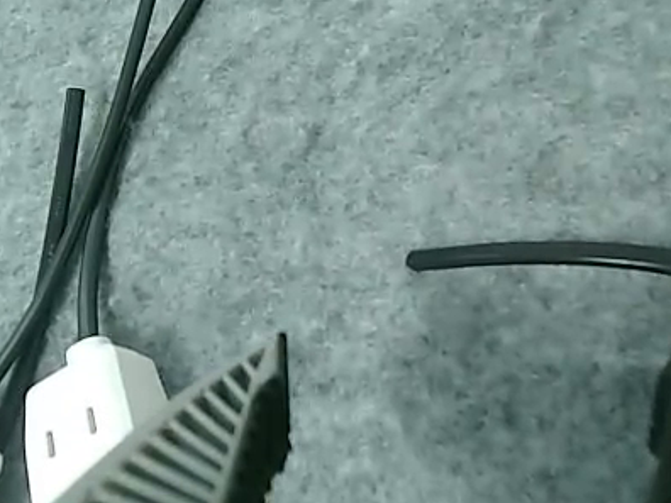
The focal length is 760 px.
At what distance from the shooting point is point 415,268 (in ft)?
0.556

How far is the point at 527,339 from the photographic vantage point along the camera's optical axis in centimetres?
15.5

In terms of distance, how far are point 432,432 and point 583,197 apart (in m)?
0.059

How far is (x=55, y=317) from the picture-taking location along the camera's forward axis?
8.16 inches

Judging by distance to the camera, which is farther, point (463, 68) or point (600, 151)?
point (463, 68)

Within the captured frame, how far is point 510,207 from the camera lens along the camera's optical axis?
165mm

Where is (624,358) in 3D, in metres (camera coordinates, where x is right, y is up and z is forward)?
(0.056, -0.021, 0.146)

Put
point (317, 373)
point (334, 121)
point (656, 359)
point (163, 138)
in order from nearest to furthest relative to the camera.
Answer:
point (656, 359) < point (317, 373) < point (334, 121) < point (163, 138)

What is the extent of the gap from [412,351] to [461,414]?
0.67 inches

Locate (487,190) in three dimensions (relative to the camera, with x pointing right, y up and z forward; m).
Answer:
(0.034, 0.014, 0.169)

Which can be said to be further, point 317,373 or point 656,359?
point 317,373

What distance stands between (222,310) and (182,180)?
41mm

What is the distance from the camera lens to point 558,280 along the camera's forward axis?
15.6 cm

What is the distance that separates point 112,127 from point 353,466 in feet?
0.378

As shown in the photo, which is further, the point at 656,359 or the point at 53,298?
the point at 53,298

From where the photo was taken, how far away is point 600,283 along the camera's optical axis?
15.3 centimetres

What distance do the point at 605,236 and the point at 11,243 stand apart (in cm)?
16.3

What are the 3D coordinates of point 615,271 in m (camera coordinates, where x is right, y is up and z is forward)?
(0.056, -0.004, 0.152)

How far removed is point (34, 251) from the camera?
0.218 m

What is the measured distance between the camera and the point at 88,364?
0.576 feet

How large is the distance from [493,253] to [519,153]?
24 millimetres

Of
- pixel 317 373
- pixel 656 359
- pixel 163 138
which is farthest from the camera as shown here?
pixel 163 138

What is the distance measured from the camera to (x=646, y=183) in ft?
0.509
